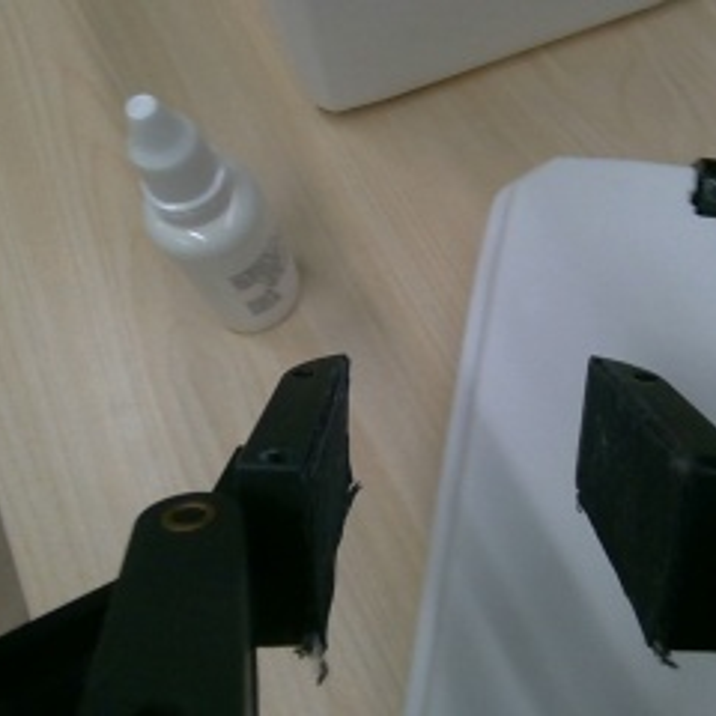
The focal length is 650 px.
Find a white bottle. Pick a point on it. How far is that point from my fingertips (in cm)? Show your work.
Where the fingertips would meet: at (453, 395), depth ≈ 11.2 cm
White bottle: at (207, 219), depth ≈ 15.5 cm
Ahead = object depth - fingertip depth = 15.5 - 11.2 = 4.3 cm
Right of the fingertips ≈ -5.6 cm
Down from the fingertips ≈ -4.0 cm
Distance = √(ahead² + right² + down²) = √(4.3² + (-5.6)² + (-4.0)²) = 8.1 cm
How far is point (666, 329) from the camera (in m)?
0.171
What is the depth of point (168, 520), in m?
0.068
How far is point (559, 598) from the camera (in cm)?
17.3
